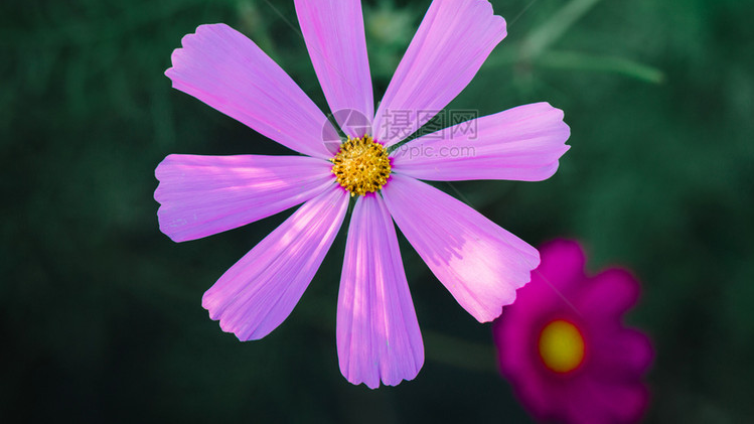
how big is the purple petal at 375,302 lengthwise
I need it in centimetres. Just the number. 3.2
How wide must the gripper open to fit around the purple petal at 375,302, in centimetres? Just the number. 1.3
narrower than 5 cm, the pink cosmos flower at 356,172? no
please estimate depth for the pink cosmos flower at 356,172
I need it in centimetres. Just the number. 13.1
Before I do anything, I need to know how wide the flower center yellow disc at 361,165 is. I need it in centimetres. Just the number. 1.0
